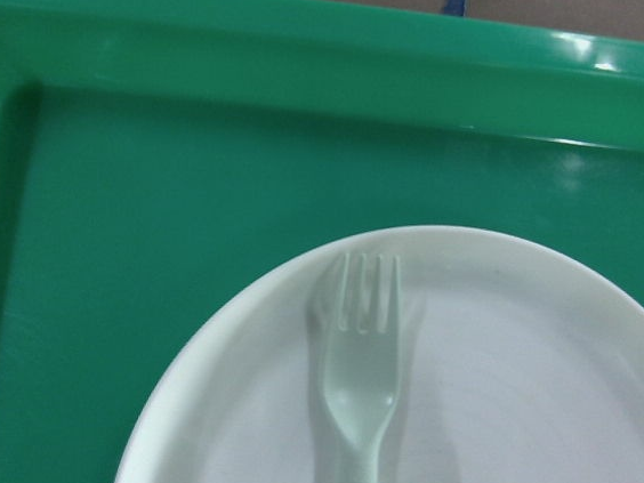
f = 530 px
Let me know the depth of the point at (215, 214). 179 mm
What's the range from the camera to the point at (403, 146)? 185 mm
Can you tell how far the point at (175, 330) is from the camera? 172 mm
Tell me how far into the scene the point at (284, 164) sits, measured from the camera. 182 mm
Can you measure the point at (492, 445) to the point at (179, 238)? 121 mm
Estimate the camera's range to the point at (179, 238). 177 mm
Where along the depth axis is the point at (492, 445), counting from the camera? 165 mm
Taking 94 mm as the threshold, is the point at (472, 7) beyond it from the camera? Return a boolean. True
